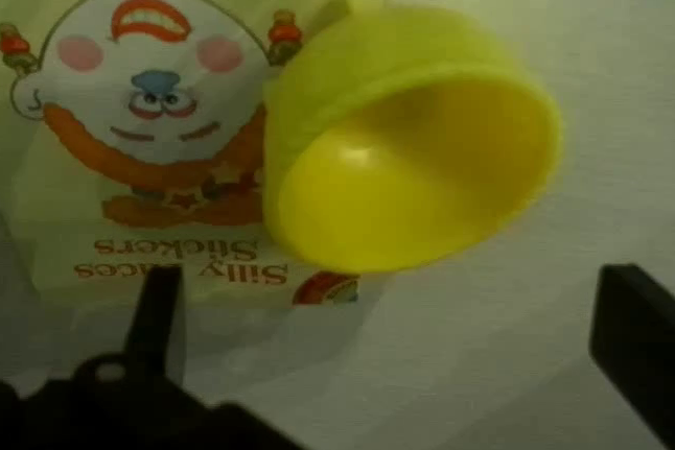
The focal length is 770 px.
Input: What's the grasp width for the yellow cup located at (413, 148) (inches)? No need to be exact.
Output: ~2 in.
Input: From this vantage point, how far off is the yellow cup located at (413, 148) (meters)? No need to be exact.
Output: ~0.17 m.
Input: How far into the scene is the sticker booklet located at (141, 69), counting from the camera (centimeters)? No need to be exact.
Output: ~17 cm.
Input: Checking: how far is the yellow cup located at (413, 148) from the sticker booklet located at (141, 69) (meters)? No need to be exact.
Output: ~0.06 m.
